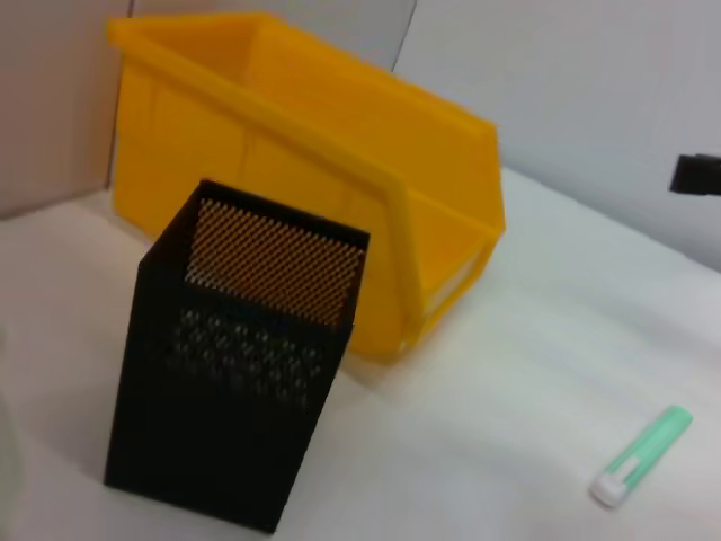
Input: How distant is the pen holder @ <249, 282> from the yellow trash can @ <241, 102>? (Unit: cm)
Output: 9.8 cm
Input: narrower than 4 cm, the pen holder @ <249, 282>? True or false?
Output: false
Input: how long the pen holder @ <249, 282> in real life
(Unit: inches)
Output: 5.0 in
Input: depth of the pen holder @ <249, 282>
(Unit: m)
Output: 0.300 m
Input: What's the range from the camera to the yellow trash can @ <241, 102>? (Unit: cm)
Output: 34.0 cm
